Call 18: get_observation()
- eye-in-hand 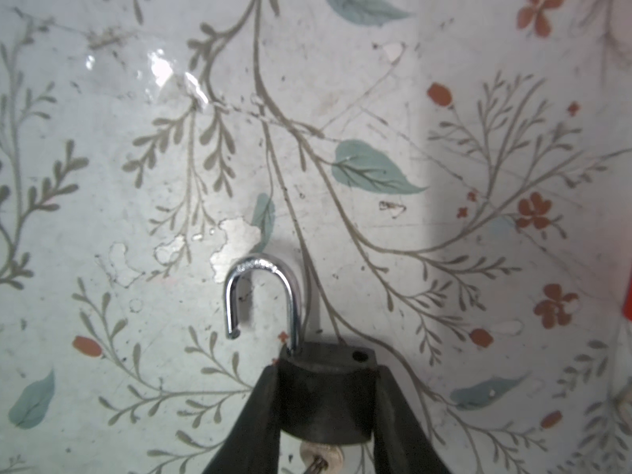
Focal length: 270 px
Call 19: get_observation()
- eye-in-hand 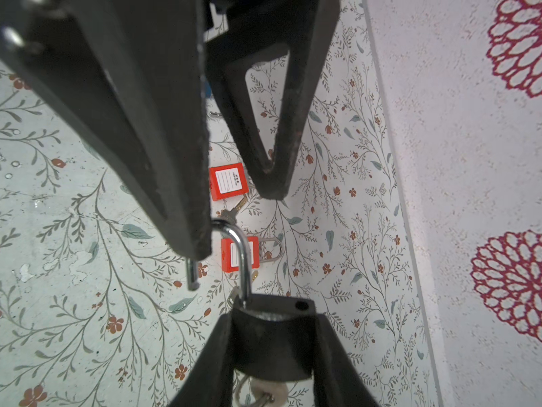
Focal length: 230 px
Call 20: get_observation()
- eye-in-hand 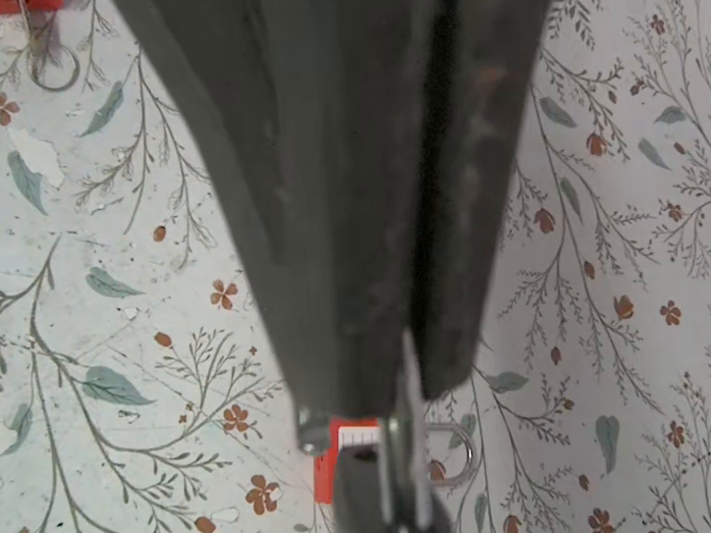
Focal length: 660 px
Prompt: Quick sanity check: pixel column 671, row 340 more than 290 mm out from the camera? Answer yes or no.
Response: Yes

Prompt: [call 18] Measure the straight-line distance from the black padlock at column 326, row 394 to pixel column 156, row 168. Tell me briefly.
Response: 87 mm or so.

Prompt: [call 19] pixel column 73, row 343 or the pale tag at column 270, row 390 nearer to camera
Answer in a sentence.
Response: The pale tag at column 270, row 390 is the nearer one.

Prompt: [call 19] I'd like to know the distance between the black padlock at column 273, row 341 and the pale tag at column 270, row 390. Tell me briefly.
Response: Just about 25 mm.

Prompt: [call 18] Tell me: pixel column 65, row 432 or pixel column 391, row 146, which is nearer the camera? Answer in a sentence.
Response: Pixel column 391, row 146 is in front.

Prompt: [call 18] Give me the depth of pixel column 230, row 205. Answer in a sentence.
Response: I'd estimate 90 mm.

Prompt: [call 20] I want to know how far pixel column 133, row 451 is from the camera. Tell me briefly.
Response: About 301 mm from the camera.

